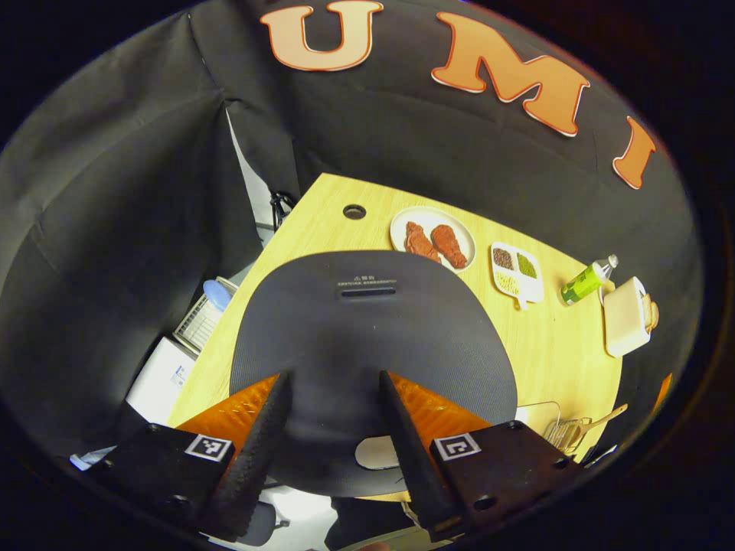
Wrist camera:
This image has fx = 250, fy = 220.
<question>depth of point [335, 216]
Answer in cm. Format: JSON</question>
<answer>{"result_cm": 55.4}</answer>
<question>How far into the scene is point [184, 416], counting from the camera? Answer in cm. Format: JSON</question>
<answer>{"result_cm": 23.6}</answer>
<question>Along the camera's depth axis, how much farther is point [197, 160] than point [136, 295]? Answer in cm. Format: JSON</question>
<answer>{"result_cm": 8.3}</answer>
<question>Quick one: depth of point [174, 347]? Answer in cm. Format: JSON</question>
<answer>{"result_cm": 57.8}</answer>
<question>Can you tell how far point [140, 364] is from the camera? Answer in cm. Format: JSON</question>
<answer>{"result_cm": 49.2}</answer>
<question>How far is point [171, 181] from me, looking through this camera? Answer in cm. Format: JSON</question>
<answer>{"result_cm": 48.7}</answer>
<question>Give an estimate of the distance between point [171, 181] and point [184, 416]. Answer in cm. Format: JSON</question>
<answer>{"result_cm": 68.1}</answer>
